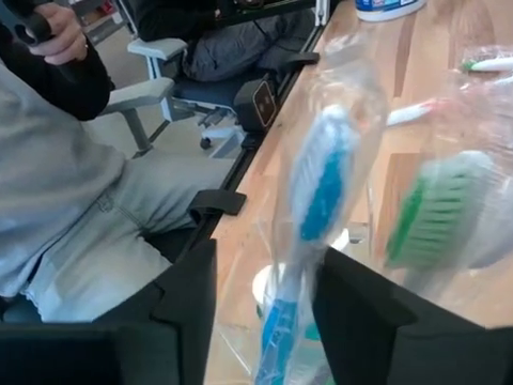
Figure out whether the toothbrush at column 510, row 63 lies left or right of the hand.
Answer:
right
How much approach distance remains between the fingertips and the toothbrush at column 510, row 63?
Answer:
29.0 centimetres
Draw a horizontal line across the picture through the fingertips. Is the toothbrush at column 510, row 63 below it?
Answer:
no
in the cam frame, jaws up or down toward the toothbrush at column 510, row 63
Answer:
up
